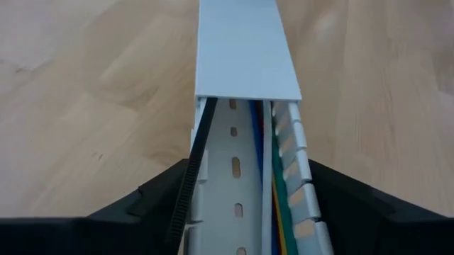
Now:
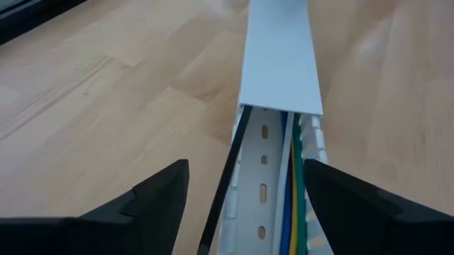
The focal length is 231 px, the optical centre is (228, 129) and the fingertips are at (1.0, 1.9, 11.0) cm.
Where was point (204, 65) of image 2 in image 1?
[134, 62]
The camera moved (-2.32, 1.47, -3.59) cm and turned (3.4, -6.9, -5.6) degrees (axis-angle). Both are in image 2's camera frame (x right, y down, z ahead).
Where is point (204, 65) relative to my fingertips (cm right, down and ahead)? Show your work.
Match in image 1: (134, 62)
Lens distortion: small
Without the rotation = (134, 62) rotated by (-3.4, 6.9, 5.6) degrees = (172, 72)
Shift in x = 172 - 204 = -32 px
Pixels from centre = 172 - 228 = -56 px
Depth = (focal length * move right - pixels from centre * move ahead) / shift = (231 * (-2.32) - (-56) * (-3.59)) / (-32) = (-535.92 - 201.04) / (-32) = -736.96 / (-32) = 23.0 cm
Right of the camera = (x - centre x) * depth / focal length = (204 - 228) * 23.0 / 231 = -2.4 cm
Down from the camera = (y - centre y) * depth / focal length = (65 - 129) * 23.0 / 231 = -6.4 cm
From the fingertips = (right, down, depth) - fingertips = (-2.4, -6.4, 23.0) - (1.0, 1.9, 11.0) = (-3.4, -8.3, 12.0) cm
Is that point where the fingertips would close? no
